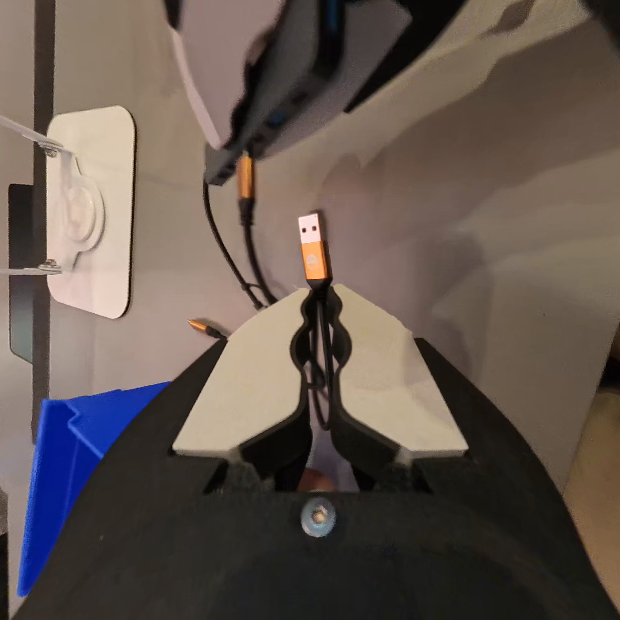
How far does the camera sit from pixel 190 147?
280 millimetres

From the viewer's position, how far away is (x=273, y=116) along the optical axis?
4.25 inches

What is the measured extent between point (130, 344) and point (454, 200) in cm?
35.3

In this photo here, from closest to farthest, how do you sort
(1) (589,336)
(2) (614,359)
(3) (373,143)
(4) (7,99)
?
(1) (589,336), (3) (373,143), (2) (614,359), (4) (7,99)

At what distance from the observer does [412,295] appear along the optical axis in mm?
198

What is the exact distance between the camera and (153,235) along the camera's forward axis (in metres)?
0.31

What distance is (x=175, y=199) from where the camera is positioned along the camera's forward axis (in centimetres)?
29.5

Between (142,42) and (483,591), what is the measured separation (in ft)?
1.45

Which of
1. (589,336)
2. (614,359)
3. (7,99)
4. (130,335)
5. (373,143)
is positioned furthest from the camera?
(7,99)

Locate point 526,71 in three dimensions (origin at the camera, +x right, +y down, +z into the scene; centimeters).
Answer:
(12.1, -13.4, 16.1)

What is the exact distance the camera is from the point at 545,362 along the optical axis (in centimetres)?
16.5

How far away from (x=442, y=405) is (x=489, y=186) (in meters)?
0.16

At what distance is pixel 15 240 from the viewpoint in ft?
1.47

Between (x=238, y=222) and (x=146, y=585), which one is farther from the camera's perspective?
(x=238, y=222)

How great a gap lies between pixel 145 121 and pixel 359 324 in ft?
1.10

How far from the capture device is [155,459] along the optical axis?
2.45 inches

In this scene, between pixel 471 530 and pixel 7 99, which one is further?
pixel 7 99

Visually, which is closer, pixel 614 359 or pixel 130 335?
pixel 614 359

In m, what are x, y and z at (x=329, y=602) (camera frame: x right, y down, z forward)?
(0.003, 0.040, 0.040)

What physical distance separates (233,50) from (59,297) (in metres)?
0.43

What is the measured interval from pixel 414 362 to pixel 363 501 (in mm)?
44

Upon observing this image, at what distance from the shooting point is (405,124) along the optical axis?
19.3 cm

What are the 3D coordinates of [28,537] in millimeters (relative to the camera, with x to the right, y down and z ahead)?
(-240, 194, 259)
